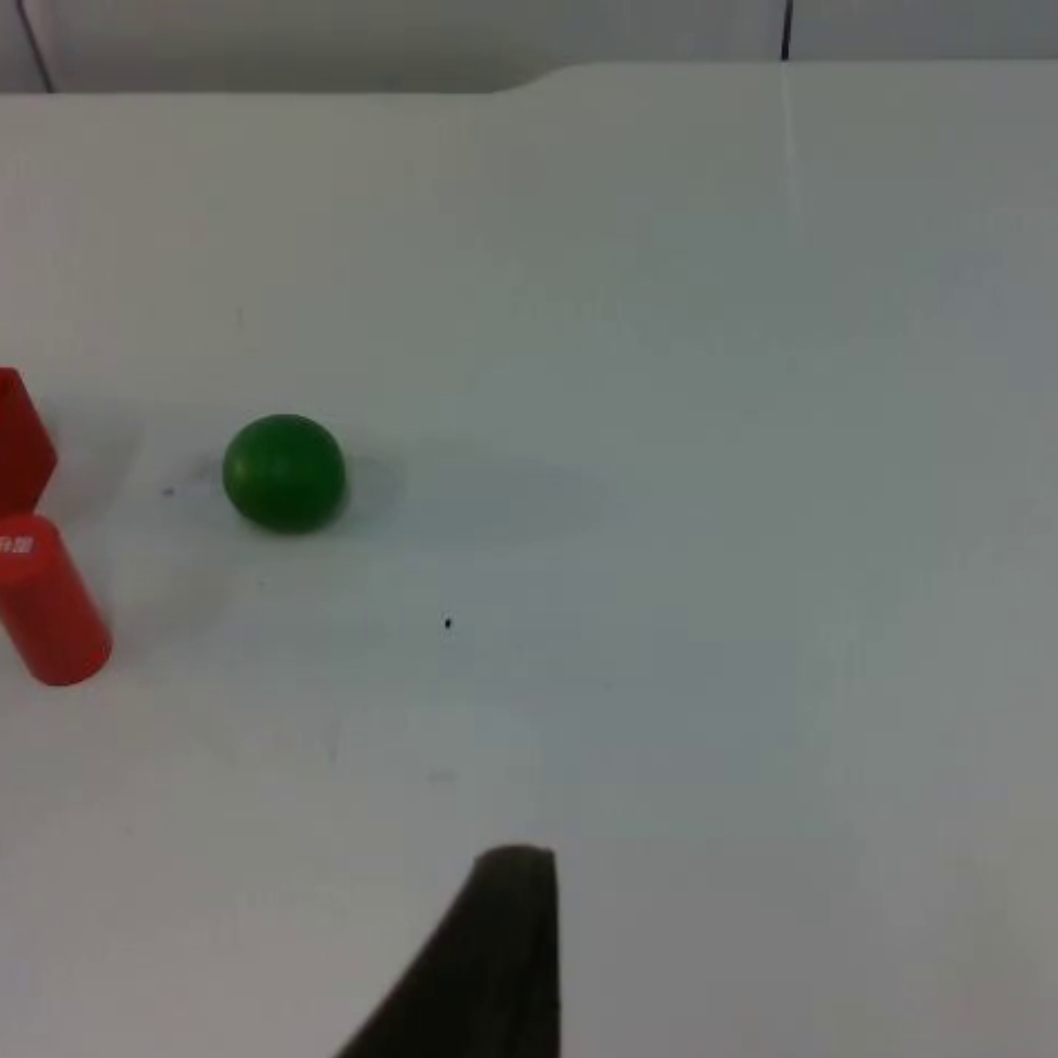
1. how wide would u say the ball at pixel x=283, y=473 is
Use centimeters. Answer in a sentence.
The breadth of the ball at pixel x=283, y=473 is about 4.5 centimeters.
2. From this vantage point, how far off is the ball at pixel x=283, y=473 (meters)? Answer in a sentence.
The camera is separated from the ball at pixel x=283, y=473 by 0.499 meters.
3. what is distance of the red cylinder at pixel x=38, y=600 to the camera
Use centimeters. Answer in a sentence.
The camera sees the red cylinder at pixel x=38, y=600 at a depth of 44.2 centimeters.
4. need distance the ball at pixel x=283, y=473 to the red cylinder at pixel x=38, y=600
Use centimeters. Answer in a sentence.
The Euclidean distance from the ball at pixel x=283, y=473 to the red cylinder at pixel x=38, y=600 measures 9.7 centimeters.
